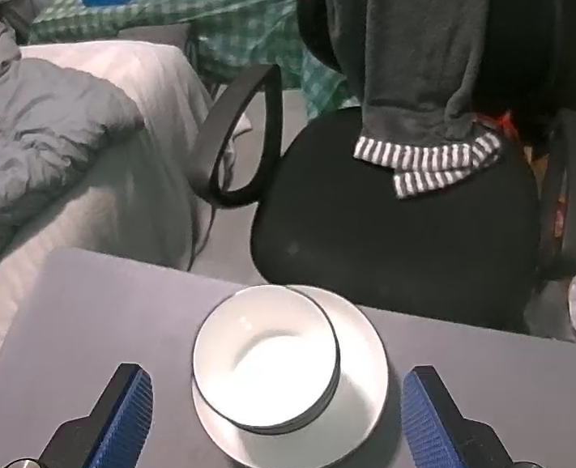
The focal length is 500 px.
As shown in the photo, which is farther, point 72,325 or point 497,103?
point 497,103

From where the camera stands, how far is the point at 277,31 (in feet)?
4.85

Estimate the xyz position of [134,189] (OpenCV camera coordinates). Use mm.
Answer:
(-351, -104, 1102)

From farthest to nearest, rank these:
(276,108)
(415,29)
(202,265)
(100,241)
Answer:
(202,265), (100,241), (276,108), (415,29)

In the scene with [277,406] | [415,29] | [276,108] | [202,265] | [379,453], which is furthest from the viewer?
[202,265]

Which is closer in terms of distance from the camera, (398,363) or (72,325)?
(398,363)

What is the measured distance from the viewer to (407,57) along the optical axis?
786mm

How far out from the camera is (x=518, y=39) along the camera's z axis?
67.5cm

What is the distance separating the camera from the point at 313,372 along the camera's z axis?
346mm

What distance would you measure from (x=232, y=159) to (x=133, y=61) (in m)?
0.46

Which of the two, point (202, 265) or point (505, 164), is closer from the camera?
point (505, 164)

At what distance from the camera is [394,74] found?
818mm

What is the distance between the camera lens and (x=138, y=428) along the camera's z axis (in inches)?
4.13

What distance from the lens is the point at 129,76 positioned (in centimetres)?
114.0

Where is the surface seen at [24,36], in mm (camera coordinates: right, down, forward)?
(-1053, -806, 1700)

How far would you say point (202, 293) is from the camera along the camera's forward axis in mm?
529

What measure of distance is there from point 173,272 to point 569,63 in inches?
37.89

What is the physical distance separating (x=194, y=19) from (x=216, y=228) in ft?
2.27

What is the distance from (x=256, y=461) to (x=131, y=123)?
850mm

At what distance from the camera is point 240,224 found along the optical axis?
1.42 meters

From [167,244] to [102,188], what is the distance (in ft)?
0.94

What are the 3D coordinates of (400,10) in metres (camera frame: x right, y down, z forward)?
(0.181, -0.358, 0.730)

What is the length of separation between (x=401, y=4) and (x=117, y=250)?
779 millimetres
